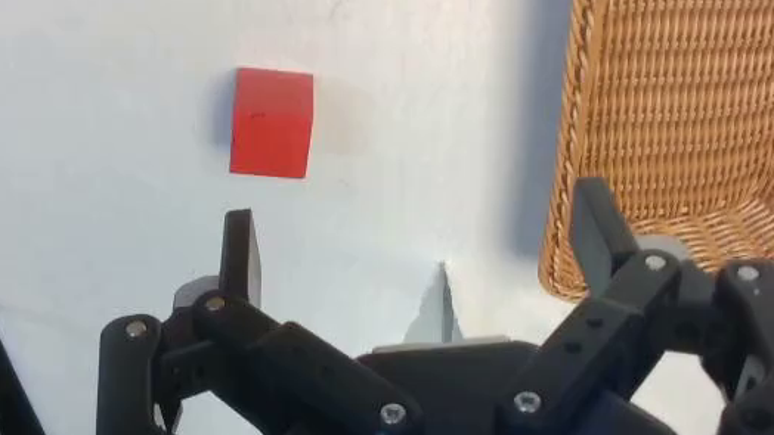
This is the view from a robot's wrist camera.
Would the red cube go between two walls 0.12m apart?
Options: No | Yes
Yes
